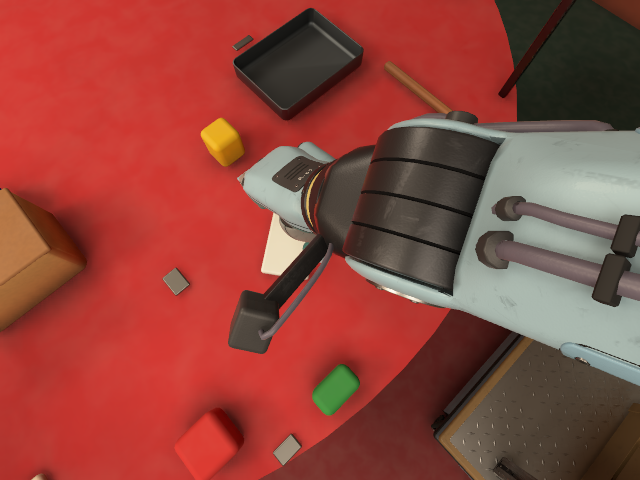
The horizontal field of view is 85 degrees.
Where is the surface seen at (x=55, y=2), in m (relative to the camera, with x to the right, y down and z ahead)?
(-0.438, -0.394, 0.574)

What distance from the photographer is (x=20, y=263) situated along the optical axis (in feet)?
1.187

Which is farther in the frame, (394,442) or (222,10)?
(394,442)

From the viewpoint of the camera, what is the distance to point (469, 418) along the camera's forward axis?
35.74 inches

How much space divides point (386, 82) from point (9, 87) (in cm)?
56.7

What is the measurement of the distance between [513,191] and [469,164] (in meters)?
0.026

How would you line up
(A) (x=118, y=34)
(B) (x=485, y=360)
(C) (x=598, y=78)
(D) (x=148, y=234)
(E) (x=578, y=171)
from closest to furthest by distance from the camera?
1. (E) (x=578, y=171)
2. (D) (x=148, y=234)
3. (A) (x=118, y=34)
4. (B) (x=485, y=360)
5. (C) (x=598, y=78)

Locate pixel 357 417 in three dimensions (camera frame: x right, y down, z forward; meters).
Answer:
(0.115, 0.544, 1.062)

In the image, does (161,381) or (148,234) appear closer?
(161,381)

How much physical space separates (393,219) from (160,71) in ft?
1.753

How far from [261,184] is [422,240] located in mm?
183

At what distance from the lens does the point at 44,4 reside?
573mm

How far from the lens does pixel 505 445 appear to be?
2.921 feet

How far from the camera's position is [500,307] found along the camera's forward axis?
0.392 feet

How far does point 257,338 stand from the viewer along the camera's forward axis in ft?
0.605

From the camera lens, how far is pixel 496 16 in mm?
565

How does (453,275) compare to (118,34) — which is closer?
(453,275)

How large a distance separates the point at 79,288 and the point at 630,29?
89.91 inches

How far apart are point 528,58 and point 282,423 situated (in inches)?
21.16

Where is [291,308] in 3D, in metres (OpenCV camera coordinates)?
(-0.015, 0.036, 0.180)

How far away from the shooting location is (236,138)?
1.449 ft

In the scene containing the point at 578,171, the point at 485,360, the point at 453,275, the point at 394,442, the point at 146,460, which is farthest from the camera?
the point at 485,360

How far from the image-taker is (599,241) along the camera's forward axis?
9.1cm
